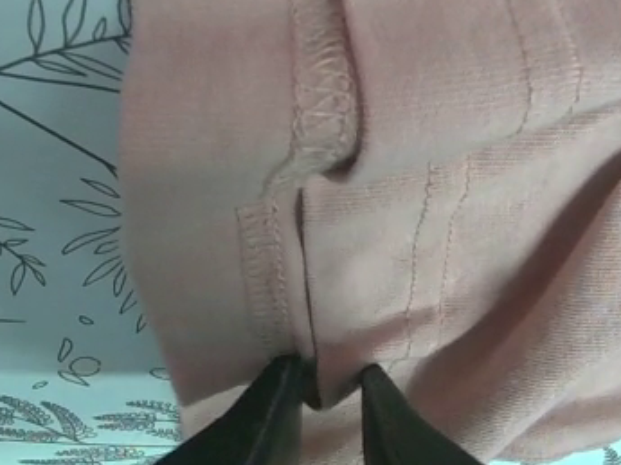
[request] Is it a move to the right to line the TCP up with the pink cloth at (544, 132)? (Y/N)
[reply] Y
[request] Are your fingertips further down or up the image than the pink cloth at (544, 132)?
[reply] down
